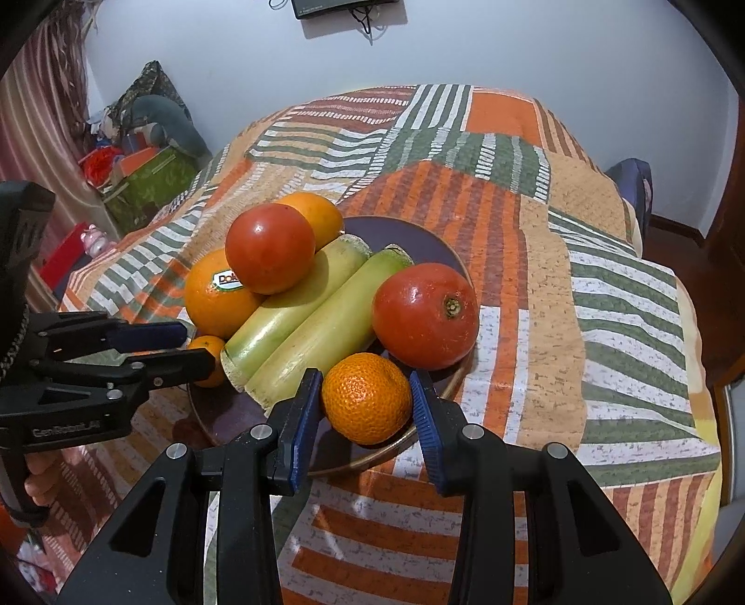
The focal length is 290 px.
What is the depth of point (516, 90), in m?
0.771
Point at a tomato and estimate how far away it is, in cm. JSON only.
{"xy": [425, 309], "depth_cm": 10.9}
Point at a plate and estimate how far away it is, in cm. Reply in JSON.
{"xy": [226, 412], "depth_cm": 14.9}
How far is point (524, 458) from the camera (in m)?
0.062
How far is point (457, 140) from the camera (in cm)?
29.6
